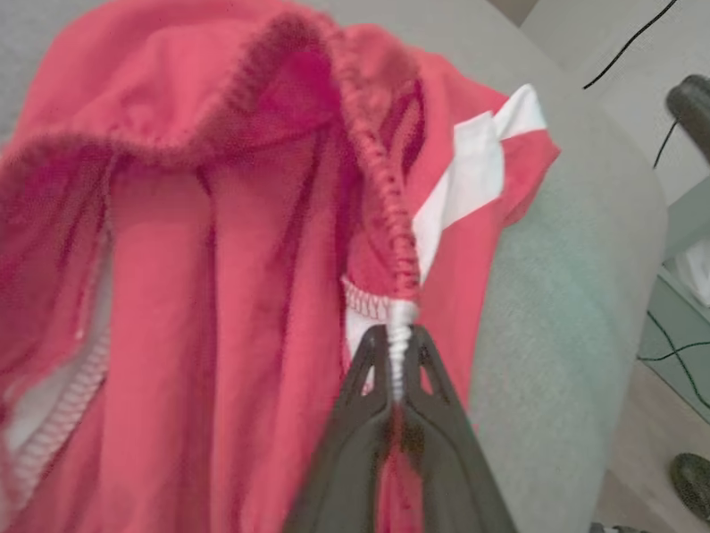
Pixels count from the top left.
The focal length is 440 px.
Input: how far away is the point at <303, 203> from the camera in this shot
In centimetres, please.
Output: 14.0 cm
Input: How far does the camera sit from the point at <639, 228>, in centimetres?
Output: 35.1 cm
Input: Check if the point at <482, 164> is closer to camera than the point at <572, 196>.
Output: yes
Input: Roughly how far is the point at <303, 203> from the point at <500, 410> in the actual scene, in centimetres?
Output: 12.3 cm
